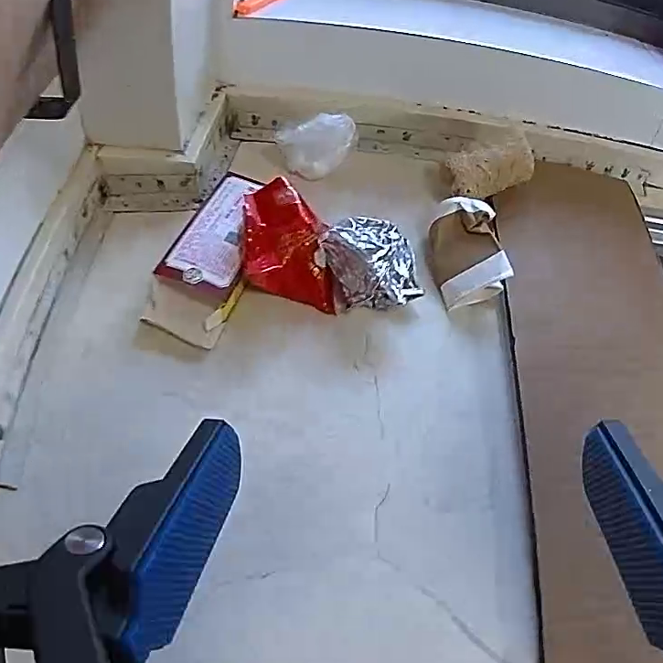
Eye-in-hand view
In a horizontally flipped print of this photo, which half, left or right, should you tell a friend to check for the brown paper roll?

left

If this photo were flipped top to bottom, which half would the brown paper roll appear in, left or right?

right

